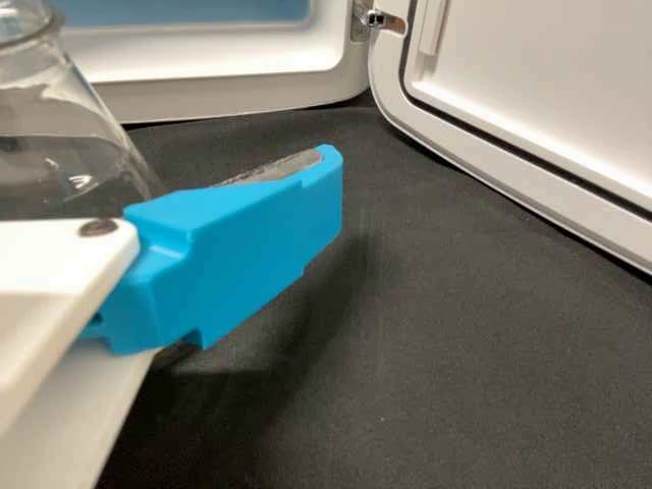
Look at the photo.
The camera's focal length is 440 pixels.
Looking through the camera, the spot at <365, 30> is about 260 mm away.
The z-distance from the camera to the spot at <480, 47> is 214 mm.
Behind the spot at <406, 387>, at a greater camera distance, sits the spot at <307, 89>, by 123 mm.
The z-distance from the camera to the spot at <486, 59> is 214 mm.
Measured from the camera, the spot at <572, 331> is 176 mm away.
